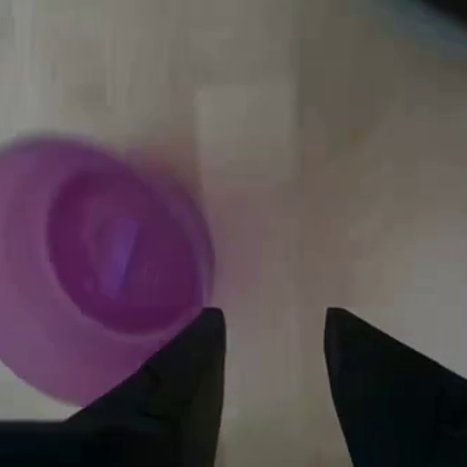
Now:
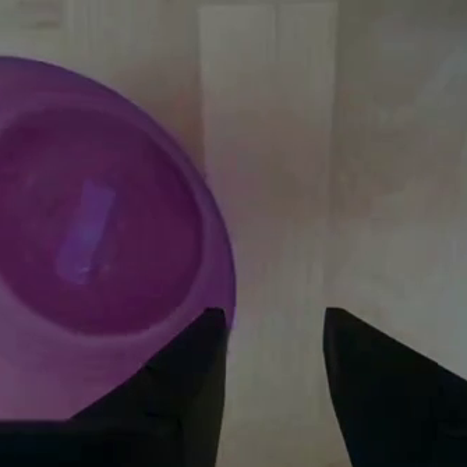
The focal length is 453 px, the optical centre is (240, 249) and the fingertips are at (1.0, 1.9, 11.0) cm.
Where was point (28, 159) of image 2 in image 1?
[79, 200]
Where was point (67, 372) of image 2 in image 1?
[111, 359]
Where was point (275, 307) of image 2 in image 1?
[267, 319]
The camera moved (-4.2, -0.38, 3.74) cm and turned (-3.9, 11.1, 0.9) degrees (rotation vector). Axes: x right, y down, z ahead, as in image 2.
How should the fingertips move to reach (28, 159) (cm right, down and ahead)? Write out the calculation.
In image 1: (79, 200)
Lens distortion: small
Without the rotation = (79, 200) rotated by (3.9, -11.1, -0.9) degrees = (-32, 166)
Parallax in x = -32 - 28 = -60 px
Pixels from centre = -32 - 240 = -272 px
Depth = (focal length * move right - pixels from centre * move ahead) / parallax = (453 * (-4.2) - (-272) * 3.74) / (-60) = (-1902.6 - (-1017.28)) / (-60) = -885.32 / (-60) = 14.8 cm
Right of the camera = (x - centre x) * depth / focal length = (28 - 240) * 14.8 / 453 = -6.9 cm
Down from the camera = (y - centre y) * depth / focal length = (159 - 249) * 14.8 / 453 = -2.9 cm
From the fingertips = (right, down, depth) - fingertips = (-6.9, -2.9, 14.8) - (1.0, 1.9, 11.0) = (-7.9, -4.8, 3.8) cm
Would the fingertips close on that exact spot? no
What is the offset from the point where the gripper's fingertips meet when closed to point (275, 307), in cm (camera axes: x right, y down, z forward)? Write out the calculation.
In image 1: (267, 319)
Lens distortion: small
Without the rotation = (267, 319) rotated by (3.9, -11.1, -0.9) degrees = (180, 288)
Parallax in x = 180 - 275 = -95 px
Pixels from centre = 180 - 240 = -60 px
Depth = (focal length * move right - pixels from centre * move ahead) / parallax = (453 * (-4.2) - (-60) * 3.74) / (-95) = (-1902.6 - (-224.4)) / (-95) = -1678.2 / (-95) = 17.7 cm
Right of the camera = (x - centre x) * depth / focal length = (275 - 240) * 17.7 / 453 = 1.4 cm
Down from the camera = (y - centre y) * depth / focal length = (307 - 249) * 17.7 / 453 = 2.3 cm
From the fingertips = (right, down, depth) - fingertips = (1.4, 2.3, 17.7) - (1.0, 1.9, 11.0) = (0.4, 0.4, 6.7) cm
Would the fingertips close on that exact spot? no
